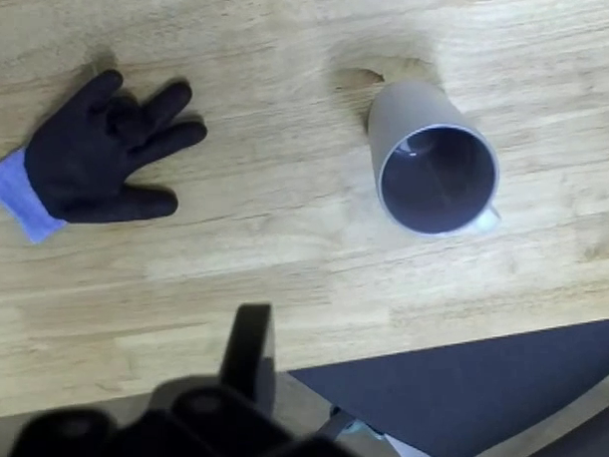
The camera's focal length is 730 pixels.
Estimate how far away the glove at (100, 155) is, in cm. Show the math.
True size ≈ 11.4 cm
Edges: (60, 109), (154, 217)
Apparent size = √((154 − 60)² + (217 − 109)²) = 143 px
Depth = focal length × true size ÷ apparent size = 730 × 11.4 ÷ 143 = 58.2 cm
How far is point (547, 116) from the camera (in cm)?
61.7
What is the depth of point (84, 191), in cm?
60.3
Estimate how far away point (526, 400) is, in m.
1.06
